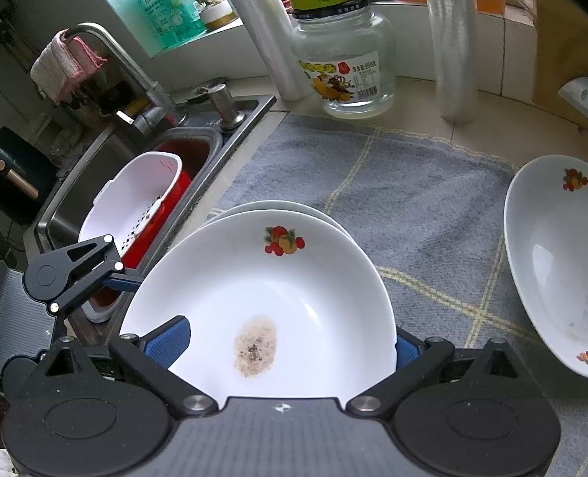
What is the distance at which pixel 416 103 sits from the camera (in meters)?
0.284

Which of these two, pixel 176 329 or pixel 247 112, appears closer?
pixel 176 329

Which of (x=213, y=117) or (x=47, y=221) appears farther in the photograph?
(x=47, y=221)

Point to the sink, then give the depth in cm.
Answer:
(70,206), 62.0 cm

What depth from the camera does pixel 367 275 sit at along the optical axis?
0.127 metres

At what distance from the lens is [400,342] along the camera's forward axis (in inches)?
4.05

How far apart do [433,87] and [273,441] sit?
0.381 metres

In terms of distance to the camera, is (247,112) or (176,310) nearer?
(176,310)

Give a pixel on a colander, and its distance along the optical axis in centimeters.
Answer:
(128, 199), 45.4 centimeters

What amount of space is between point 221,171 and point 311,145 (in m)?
0.115

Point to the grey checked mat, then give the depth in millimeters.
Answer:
(407, 206), 219 millimeters

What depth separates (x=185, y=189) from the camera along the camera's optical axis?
35.2cm

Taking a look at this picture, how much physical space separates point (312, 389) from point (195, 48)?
572 mm

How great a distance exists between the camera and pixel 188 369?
0.147 metres

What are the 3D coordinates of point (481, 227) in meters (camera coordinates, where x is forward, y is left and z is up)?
(0.189, -0.147, 0.011)

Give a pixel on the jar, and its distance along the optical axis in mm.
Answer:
(346, 57), 231 mm

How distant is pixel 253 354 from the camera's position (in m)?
0.153

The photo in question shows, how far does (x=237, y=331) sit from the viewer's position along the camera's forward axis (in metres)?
0.161

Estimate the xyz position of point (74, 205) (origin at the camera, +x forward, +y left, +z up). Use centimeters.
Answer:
(62.8, 62.2, 10.3)

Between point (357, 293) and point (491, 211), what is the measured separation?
153mm

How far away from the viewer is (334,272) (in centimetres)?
14.4
